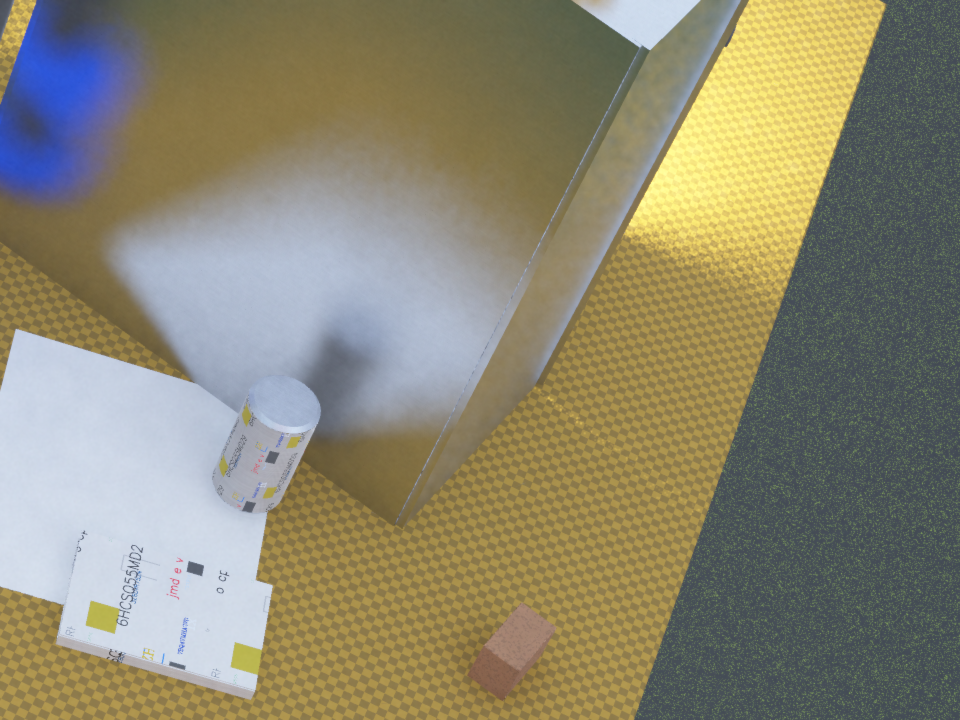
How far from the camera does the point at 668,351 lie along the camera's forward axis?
366.3 cm

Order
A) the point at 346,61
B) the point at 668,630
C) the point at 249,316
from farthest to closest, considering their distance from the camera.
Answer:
1. the point at 668,630
2. the point at 249,316
3. the point at 346,61

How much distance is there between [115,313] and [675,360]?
1.873 ft

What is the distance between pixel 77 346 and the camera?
3409mm

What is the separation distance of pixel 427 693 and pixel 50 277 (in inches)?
21.00

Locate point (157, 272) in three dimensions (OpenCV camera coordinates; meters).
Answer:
(-0.289, -0.079, 3.376)

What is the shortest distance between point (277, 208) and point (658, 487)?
510 millimetres

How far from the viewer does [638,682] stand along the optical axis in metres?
3.372

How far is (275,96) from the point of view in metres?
3.188

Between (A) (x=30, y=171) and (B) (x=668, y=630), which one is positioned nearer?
(A) (x=30, y=171)

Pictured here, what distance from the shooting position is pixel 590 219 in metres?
3.233

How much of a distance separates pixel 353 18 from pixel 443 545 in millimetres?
546

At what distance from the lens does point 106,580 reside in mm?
3226

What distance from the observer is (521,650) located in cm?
328.9

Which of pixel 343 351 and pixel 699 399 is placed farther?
pixel 699 399

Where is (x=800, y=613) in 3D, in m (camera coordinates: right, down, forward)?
(0.388, 0.307, 4.556)

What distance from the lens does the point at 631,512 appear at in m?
3.506
